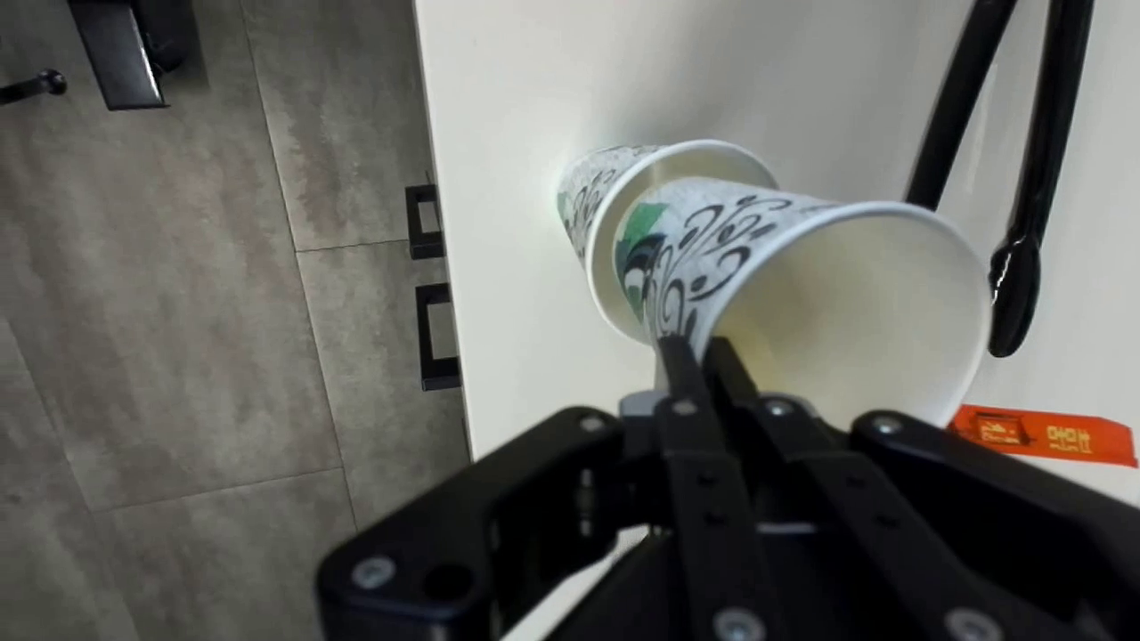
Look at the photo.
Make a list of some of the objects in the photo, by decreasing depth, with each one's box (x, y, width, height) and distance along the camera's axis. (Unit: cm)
black utensil handle: [415, 282, 46, 110], 48.3 cm
black utensil handle: [989, 0, 105, 357], 42.6 cm
black utensil handle: [906, 0, 110, 210], 35.4 cm

